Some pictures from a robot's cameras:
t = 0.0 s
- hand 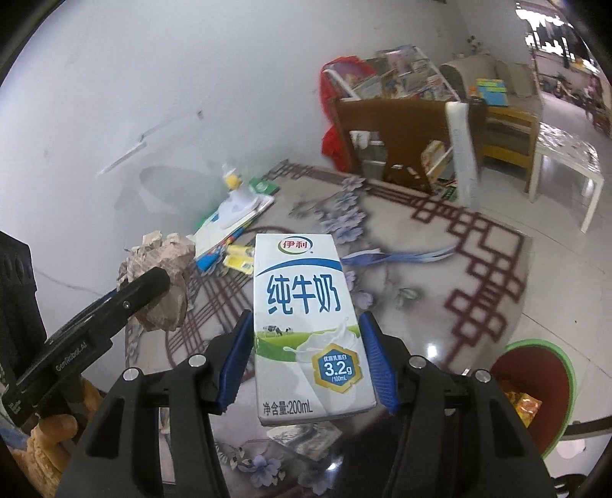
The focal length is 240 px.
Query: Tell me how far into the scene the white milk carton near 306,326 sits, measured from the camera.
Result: 4.1 inches
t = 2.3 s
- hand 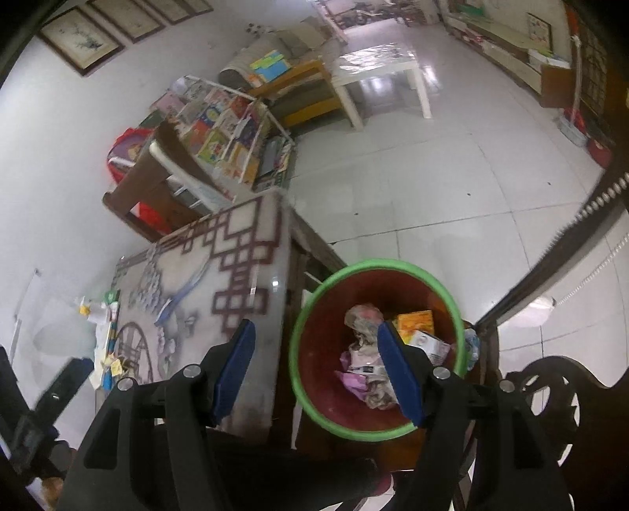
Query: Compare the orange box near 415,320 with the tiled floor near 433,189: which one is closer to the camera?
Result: the orange box
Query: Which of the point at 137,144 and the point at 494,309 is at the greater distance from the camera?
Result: the point at 137,144
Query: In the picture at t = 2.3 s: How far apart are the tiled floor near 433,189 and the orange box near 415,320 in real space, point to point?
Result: 37.1 inches
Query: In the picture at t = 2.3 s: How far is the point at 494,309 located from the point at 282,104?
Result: 69.8 inches
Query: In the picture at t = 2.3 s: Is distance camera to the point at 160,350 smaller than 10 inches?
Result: no
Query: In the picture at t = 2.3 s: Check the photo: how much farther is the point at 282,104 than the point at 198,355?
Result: 45.0 inches
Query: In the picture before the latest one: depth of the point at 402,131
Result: 17.2 inches
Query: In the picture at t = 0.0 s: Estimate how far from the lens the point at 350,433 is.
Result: 9.2 inches
